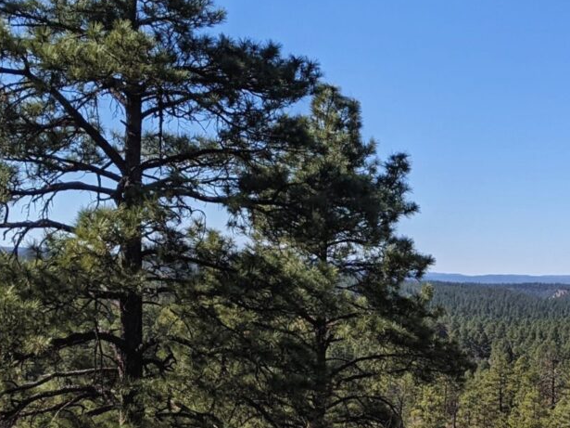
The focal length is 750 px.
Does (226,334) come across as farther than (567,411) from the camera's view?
No

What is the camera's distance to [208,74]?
34.5ft

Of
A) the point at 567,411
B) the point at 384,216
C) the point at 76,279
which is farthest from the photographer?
the point at 567,411

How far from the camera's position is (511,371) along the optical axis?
5845 centimetres

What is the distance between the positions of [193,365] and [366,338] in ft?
13.7

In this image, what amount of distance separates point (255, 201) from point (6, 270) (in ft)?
9.41

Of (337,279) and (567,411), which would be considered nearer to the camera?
(337,279)

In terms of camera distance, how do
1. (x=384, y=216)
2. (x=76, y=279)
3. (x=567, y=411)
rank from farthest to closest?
(x=567, y=411) > (x=384, y=216) > (x=76, y=279)

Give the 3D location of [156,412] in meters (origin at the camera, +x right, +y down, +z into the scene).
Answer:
(-1.48, 2.46, 9.81)

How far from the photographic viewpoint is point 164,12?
36.6ft

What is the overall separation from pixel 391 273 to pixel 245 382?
3878 millimetres

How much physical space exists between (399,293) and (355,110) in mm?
3417

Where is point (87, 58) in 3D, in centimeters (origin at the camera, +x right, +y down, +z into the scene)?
(-196, -160, 961)

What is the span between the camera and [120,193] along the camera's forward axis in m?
10.4

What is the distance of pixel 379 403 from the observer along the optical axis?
1261cm

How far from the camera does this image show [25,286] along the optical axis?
31.1 ft

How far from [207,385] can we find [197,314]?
0.93 metres

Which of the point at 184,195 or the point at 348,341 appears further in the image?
the point at 348,341

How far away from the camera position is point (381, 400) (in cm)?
1264

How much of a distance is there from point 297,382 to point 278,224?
6.99 feet

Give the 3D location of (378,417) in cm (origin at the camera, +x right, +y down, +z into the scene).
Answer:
(153, 344, 1256)

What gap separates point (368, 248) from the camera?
12614 millimetres

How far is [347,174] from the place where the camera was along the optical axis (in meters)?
10.8
